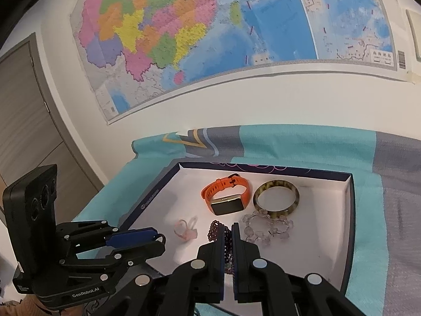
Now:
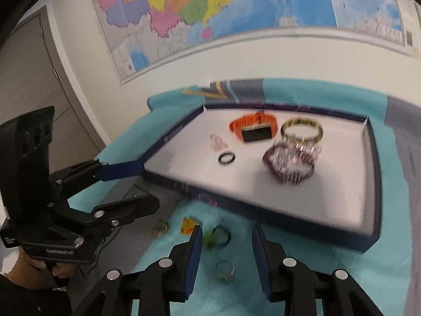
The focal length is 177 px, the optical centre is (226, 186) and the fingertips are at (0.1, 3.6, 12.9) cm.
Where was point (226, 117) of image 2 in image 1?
[201, 177]
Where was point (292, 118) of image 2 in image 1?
[267, 181]
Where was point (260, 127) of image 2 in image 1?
[230, 199]
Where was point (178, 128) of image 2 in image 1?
[154, 193]
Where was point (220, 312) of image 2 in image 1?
out of view
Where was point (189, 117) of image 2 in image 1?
[164, 179]
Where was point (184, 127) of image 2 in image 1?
[161, 191]
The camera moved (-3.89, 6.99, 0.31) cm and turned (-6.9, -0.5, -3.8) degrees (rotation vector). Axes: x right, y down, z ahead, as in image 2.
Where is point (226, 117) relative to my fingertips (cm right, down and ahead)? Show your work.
In image 1: (201, 177)
Lens distortion: too large to triangulate
Depth by eye ≈ 31.0 cm
Right of the camera ≈ -0.1 cm
Down from the camera ≈ -12.7 cm
From the fingertips = (right, down, depth) − fingertips = (-0.1, -12.7, 31.0) − (0.1, 3.6, 12.9) = (-0.2, -16.3, 18.1) cm
Between the fingers? no
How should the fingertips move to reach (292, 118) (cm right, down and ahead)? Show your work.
In image 1: (267, 181)
Lens distortion: too large to triangulate
Depth by eye ≈ 24.4 cm
Right of the camera ≈ 10.2 cm
Down from the camera ≈ -10.5 cm
From the fingertips = (right, down, depth) − fingertips = (10.2, -10.5, 24.4) − (0.1, 3.6, 12.9) = (10.1, -14.1, 11.5) cm
Between the fingers? no
